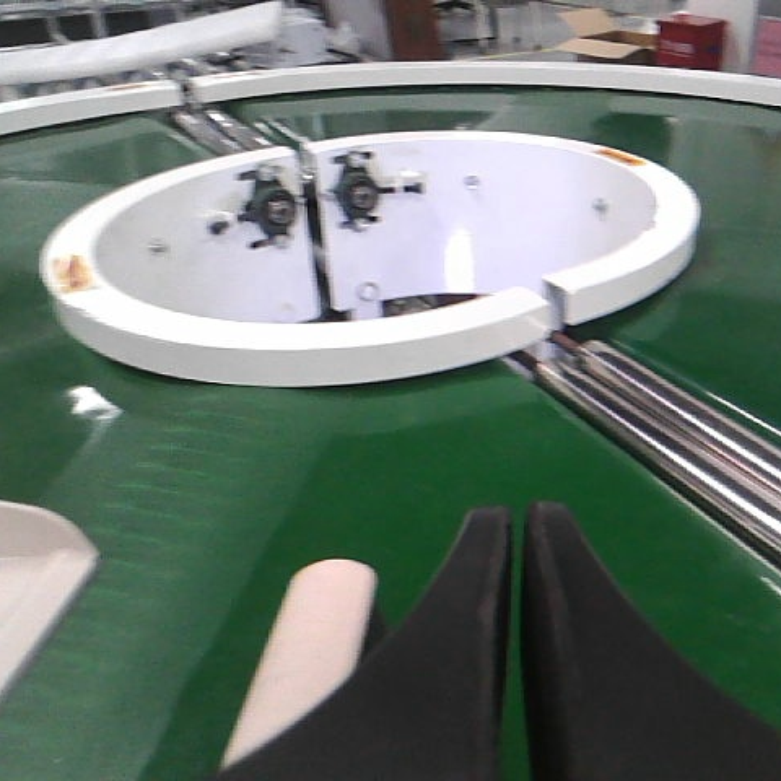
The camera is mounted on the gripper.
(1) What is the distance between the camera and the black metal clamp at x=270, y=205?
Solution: 997 mm
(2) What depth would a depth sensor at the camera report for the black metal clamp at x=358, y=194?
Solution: 1064 mm
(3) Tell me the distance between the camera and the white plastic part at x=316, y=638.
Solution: 327 mm
